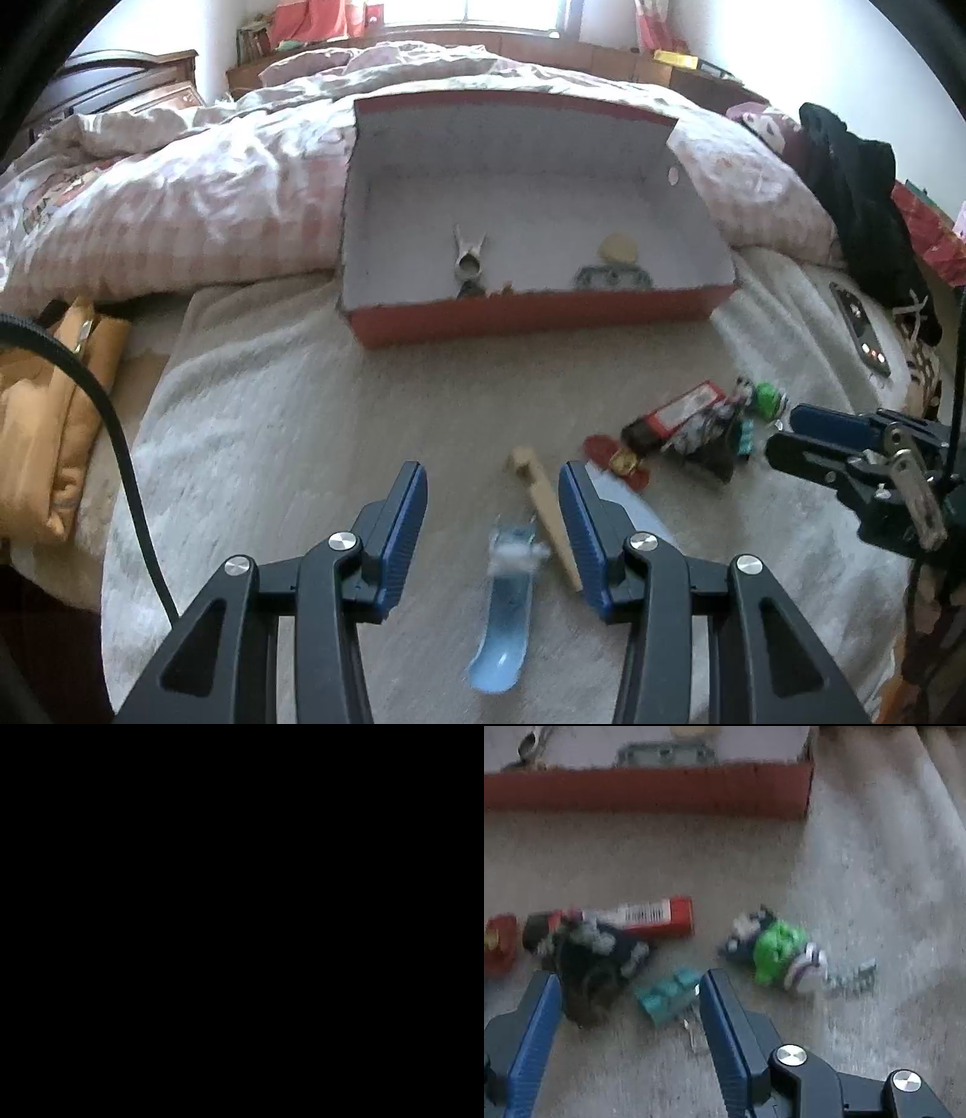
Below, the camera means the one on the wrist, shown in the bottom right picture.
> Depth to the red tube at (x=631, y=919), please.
0.175 m.
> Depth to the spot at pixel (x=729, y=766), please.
0.180 m.
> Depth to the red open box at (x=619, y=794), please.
0.210 m.
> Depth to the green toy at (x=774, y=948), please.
0.158 m.
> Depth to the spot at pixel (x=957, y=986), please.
0.153 m.
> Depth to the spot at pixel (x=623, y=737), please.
0.246 m.
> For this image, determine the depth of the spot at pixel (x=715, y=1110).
0.139 m.
